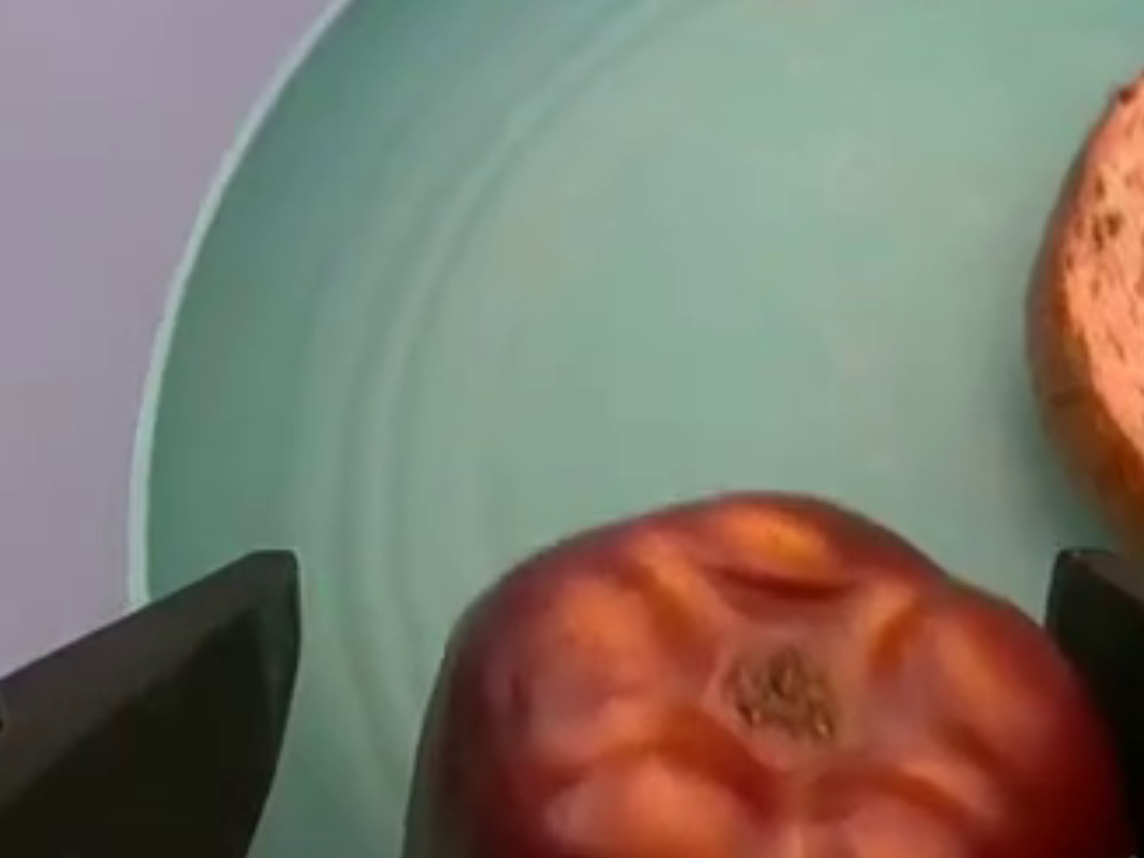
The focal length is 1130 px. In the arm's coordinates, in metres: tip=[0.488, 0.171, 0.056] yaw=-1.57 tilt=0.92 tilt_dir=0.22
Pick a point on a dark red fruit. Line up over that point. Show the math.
Dark red fruit: pixel (750, 761)
Going straight down, the gripper lands at: (737, 702)
Gap right in the image: about 0.009 m
Gap up in the image: about -0.024 m
Image right, in the arm's axes = (cos(yaw), sin(yaw)) = (cos(-1.57), sin(-1.57)) = (0.001, -1.000)
Image up, in the arm's axes = (-sin(yaw), cos(yaw)) = (1.000, 0.001)
Move = gap right * image right + gap up * image up = 0.009 * (0.001, -1.000) + (-0.024) * (1.000, 0.001) = (-0.024, -0.009) m
New position = tip + move = (0.488, 0.171) + (-0.024, -0.009) = (0.464, 0.162) m
Distance to move = sqrt((-0.024)^2 + (-0.009)^2) = 0.026 m
Lined up to begin with (within 0.02 m)? 0.026 >= 0.02, so no
